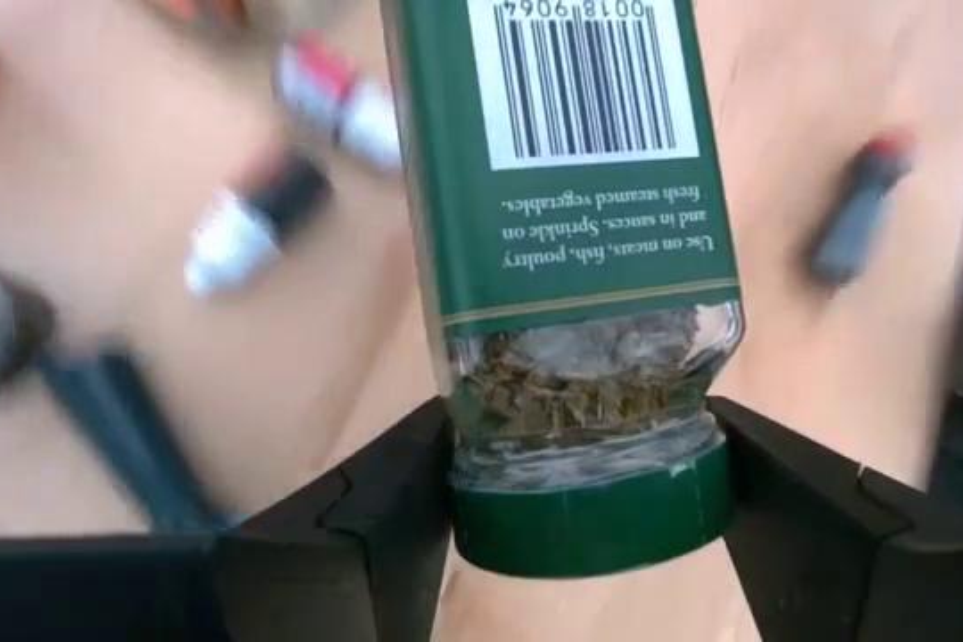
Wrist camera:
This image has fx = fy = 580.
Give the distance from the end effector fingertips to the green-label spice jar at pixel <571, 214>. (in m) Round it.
0.05 m.
